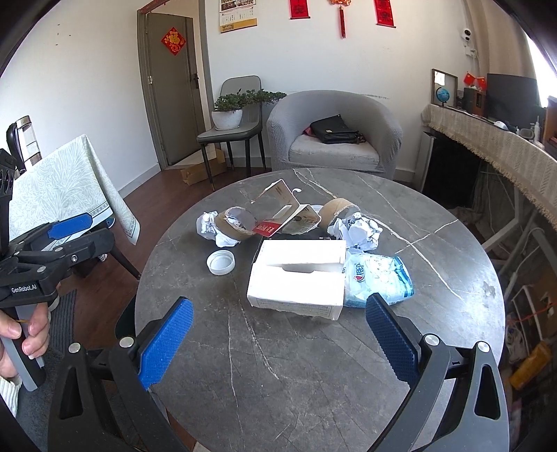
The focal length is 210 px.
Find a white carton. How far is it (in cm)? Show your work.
Position in the image: (296, 282)
Edge pixels: (250, 275), (344, 280)
Size in pixels = sqrt((344 - 250)^2 + (280 - 275)^2) = 94 px
True size: about 7.5 cm
Depth = focal length * true size / size in pixels = 210 * 7.5 / 94 = 16.8 cm
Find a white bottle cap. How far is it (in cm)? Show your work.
Position in the image: (220, 263)
Edge pixels: (208, 269), (234, 256)
Size in pixels = sqrt((234 - 208)^2 + (269 - 256)^2) = 29 px
True size: about 3.3 cm
Depth = focal length * true size / size in pixels = 210 * 3.3 / 29 = 23.9 cm
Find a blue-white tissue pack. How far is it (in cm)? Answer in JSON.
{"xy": [379, 278], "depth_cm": 18.1}
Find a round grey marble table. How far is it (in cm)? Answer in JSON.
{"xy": [313, 376], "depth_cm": 13.7}
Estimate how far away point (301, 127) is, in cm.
128.9
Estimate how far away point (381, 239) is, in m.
0.253
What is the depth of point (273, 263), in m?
0.176
